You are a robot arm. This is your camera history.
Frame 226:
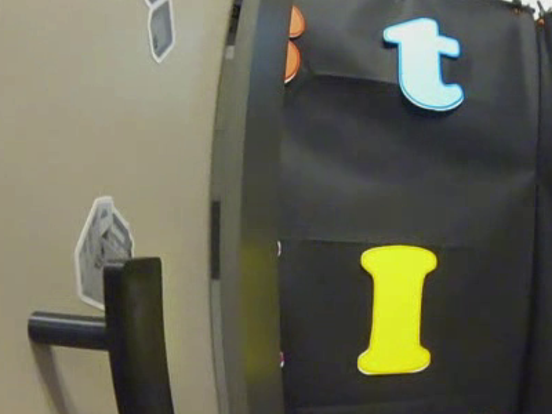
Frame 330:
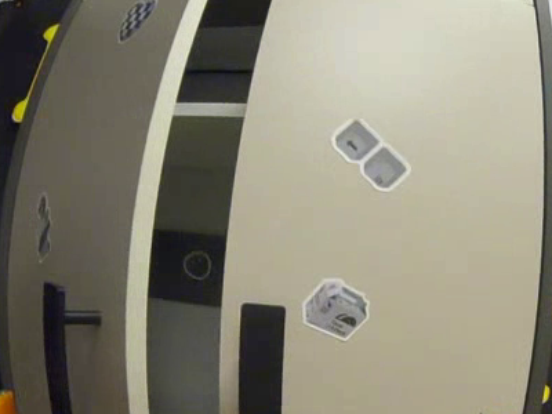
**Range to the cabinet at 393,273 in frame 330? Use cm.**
31.1

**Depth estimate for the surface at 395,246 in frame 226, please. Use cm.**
94.4

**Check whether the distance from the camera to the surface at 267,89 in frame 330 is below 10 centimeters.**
Nope

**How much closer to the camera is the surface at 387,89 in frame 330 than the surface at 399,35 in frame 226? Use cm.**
66.6

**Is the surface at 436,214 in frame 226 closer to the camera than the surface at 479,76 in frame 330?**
Nope

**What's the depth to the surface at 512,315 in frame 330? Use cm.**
30.2

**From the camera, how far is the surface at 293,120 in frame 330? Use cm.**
32.9

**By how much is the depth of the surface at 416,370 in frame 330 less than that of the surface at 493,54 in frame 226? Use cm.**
72.6

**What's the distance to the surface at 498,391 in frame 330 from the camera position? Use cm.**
29.2

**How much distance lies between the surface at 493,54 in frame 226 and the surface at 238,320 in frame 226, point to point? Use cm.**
109.2

